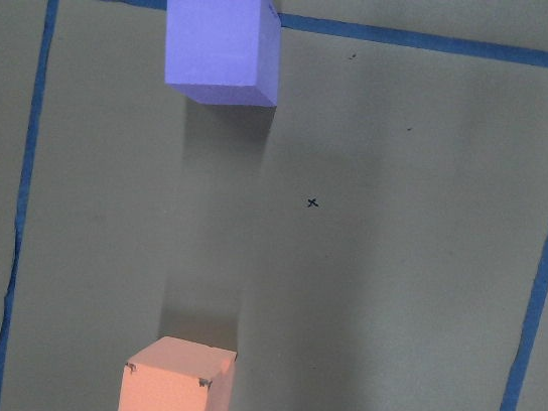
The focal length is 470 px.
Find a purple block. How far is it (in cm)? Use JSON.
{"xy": [223, 42], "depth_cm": 28.4}
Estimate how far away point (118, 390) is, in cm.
37.9
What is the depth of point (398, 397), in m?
0.341
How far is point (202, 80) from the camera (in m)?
0.288
